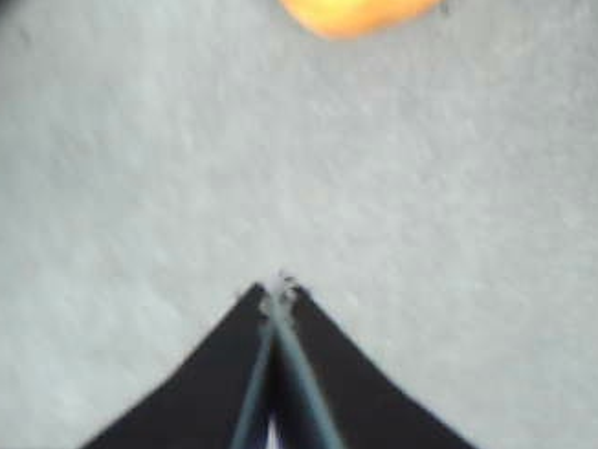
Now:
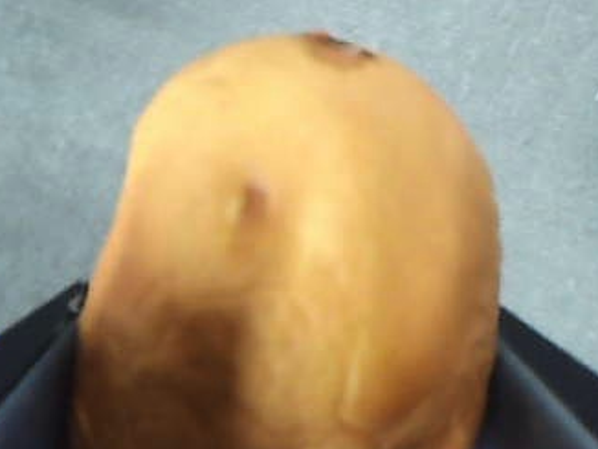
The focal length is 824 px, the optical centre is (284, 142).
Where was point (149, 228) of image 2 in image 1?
moved
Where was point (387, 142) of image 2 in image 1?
out of view
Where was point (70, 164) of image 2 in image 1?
out of view
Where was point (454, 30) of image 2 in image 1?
[161, 98]
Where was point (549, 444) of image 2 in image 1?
on the gripper
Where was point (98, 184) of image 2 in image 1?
out of view
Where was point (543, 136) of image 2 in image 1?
[277, 168]
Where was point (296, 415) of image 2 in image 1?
out of view
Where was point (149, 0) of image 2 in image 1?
out of view
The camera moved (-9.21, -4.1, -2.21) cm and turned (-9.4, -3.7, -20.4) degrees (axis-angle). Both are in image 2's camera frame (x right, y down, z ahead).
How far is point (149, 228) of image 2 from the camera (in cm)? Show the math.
Same point in image 1: it moved, so can't triangulate
Depth by eye ≈ 9.4 cm
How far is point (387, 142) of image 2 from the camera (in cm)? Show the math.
Same point in image 1: out of view, so can't triangulate
Depth by eye ≈ 9.3 cm
